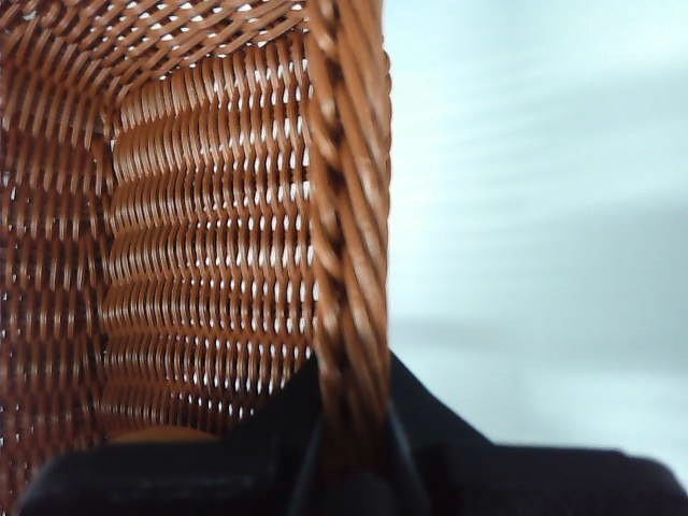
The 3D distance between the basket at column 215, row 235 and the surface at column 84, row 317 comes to 3 in.
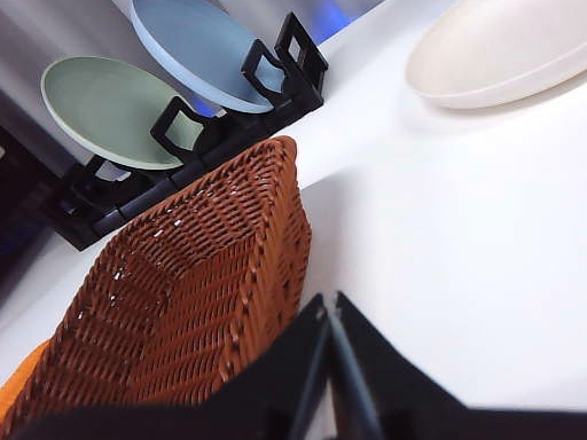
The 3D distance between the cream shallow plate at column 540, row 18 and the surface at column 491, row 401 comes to 13 in.
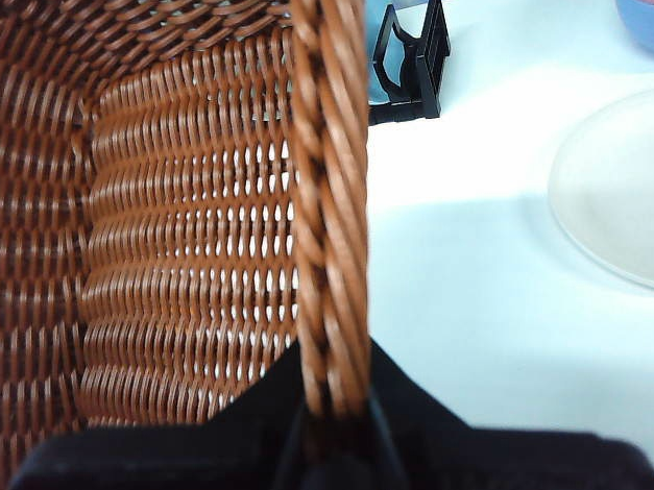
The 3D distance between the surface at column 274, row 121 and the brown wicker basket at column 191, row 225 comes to 2 in.
